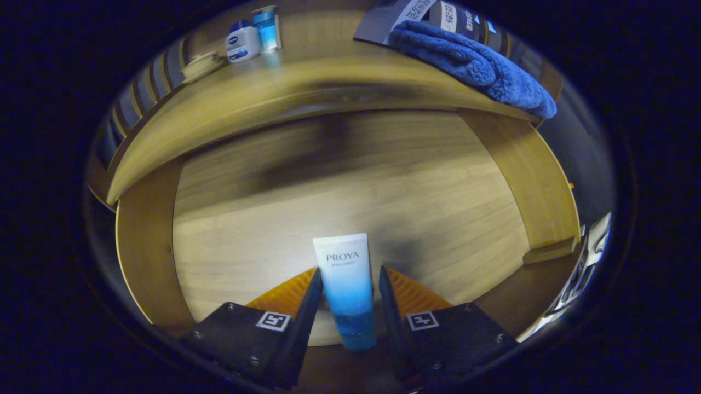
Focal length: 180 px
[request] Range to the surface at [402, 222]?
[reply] 6.9 in
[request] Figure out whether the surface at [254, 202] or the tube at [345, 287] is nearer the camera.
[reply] the tube at [345, 287]
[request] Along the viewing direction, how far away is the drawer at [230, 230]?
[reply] 6.4 in
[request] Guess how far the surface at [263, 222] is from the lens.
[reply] 6.6 in
